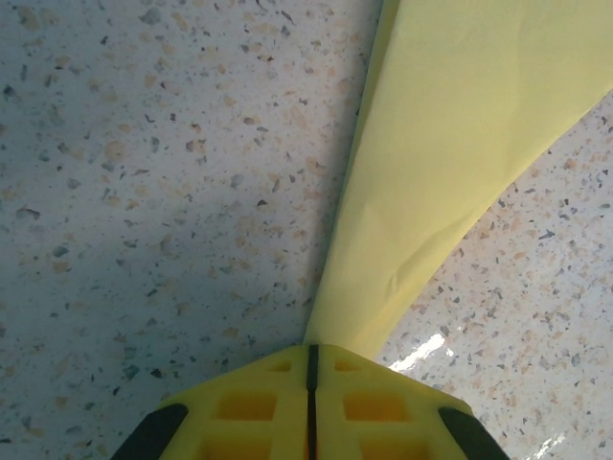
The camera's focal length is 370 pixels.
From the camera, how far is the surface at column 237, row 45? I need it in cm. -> Depth: 9.1 centimeters.
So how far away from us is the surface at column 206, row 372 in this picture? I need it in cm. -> Approximately 8.9 centimeters.
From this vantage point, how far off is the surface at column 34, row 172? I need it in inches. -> Maybe 3.2 inches.
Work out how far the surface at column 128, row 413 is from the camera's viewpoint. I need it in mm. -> Around 86 millimeters.
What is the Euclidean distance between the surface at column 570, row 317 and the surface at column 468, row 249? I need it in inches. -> It comes to 1.6 inches.
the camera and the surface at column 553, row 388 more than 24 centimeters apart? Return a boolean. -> false
